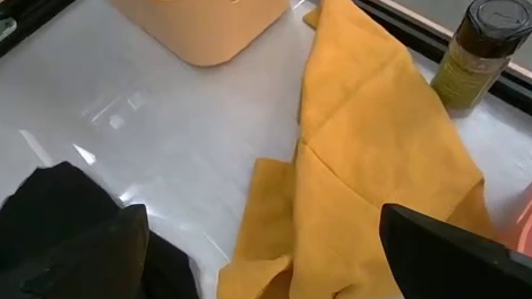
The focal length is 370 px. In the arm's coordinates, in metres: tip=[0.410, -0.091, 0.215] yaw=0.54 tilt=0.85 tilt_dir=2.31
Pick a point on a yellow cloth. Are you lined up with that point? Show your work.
Yellow cloth: at (375, 167)
Spot straight below the gripper: (299, 293)
Offset right in the image ~ 0.066 m
Offset up in the image ~ 0.093 m
Image right, in the arm's axes = (cos(yaw), sin(yaw)) = (cos(0.54), sin(0.54)) = (0.858, 0.514)
Image up, in the arm's axes = (-sin(yaw), cos(yaw)) = (-0.514, 0.858)
Move = offset right * image right + offset up * image up = 0.066 * (0.858, 0.514) + 0.093 * (-0.514, 0.858) = (0.009, 0.114) m
Goal = tip + move = (0.410, -0.091) + (0.009, 0.114) = (0.419, 0.023) m
Length of the move = sqrt(0.009**2 + 0.114**2) = 0.114 m
Lined up (within 0.02 m)? 0.114 >= 0.02, so no
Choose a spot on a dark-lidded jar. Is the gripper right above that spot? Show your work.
Dark-lidded jar: at (486, 48)
Spot straight below the gripper: (299, 293)
Offset right in the image ~ 0.147 m
Offset up in the image ~ 0.156 m
Image right, in the arm's axes = (cos(yaw), sin(yaw)) = (cos(0.54), sin(0.54)) = (0.858, 0.514)
Image up, in the arm's axes = (-sin(yaw), cos(yaw)) = (-0.514, 0.858)
Move = offset right * image right + offset up * image up = 0.147 * (0.858, 0.514) + 0.156 * (-0.514, 0.858) = (0.046, 0.209) m
Goal = tip + move = (0.410, -0.091) + (0.046, 0.209) = (0.456, 0.118) m
Length of the move = sqrt(0.046**2 + 0.209**2) = 0.214 m
Lined up (within 0.02 m)? 0.214 >= 0.02, so no
